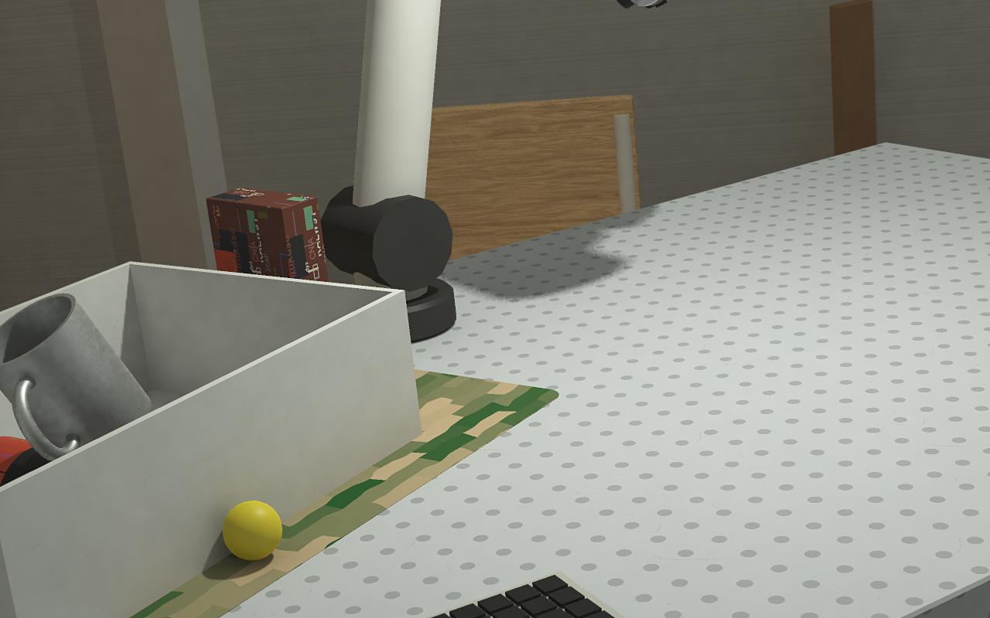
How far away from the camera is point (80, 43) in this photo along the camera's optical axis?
4446 mm

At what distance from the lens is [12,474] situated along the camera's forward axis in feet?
3.56

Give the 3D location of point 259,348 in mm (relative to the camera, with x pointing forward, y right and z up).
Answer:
(1327, -196, -32)

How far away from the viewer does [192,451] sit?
1050mm

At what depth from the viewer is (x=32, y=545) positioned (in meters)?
0.95

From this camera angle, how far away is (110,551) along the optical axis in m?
1.00

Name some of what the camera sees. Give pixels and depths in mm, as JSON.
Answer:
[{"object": "ball", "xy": [252, 530], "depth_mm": 1057}]

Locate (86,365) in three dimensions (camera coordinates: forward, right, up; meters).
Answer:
(1.031, -0.264, -0.037)

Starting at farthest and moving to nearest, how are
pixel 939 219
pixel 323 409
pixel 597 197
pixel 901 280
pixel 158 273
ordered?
pixel 597 197, pixel 939 219, pixel 901 280, pixel 158 273, pixel 323 409

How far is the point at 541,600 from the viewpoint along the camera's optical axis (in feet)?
3.12

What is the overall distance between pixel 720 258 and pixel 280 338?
533 millimetres

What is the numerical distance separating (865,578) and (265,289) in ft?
1.83

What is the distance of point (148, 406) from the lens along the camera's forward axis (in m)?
1.08

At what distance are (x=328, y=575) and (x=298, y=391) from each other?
0.15 m

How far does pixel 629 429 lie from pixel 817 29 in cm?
306.2

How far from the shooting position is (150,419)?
101.6cm

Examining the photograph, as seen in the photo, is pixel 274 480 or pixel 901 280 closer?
pixel 274 480

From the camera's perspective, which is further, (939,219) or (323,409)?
(939,219)
